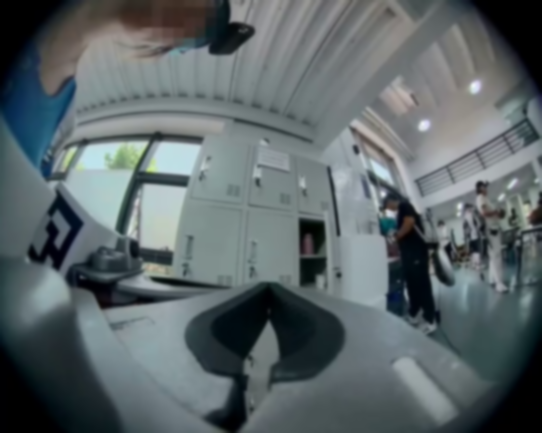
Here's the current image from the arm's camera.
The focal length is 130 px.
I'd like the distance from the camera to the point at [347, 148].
204.3 cm

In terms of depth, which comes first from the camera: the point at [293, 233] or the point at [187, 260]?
the point at [187, 260]

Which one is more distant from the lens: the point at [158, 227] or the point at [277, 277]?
the point at [158, 227]

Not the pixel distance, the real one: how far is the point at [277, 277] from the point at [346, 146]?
256.5 cm

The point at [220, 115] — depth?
129.7 cm

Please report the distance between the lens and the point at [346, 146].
205.9 cm

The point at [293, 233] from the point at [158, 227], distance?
136.6 cm

